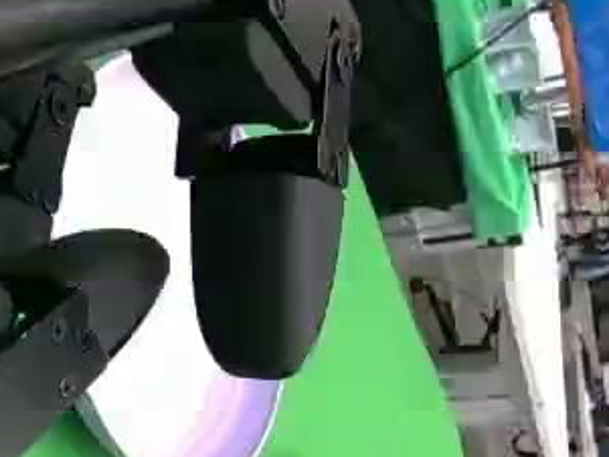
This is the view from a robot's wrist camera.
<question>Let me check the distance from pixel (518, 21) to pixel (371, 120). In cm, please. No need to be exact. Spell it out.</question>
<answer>Twenty-one centimetres</answer>
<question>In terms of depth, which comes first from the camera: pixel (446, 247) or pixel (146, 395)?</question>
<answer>Pixel (146, 395)</answer>
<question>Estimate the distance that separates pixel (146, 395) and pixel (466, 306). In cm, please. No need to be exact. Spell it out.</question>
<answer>Three hundred six centimetres</answer>
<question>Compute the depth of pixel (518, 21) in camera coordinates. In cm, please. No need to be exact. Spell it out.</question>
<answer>Ninety-four centimetres</answer>
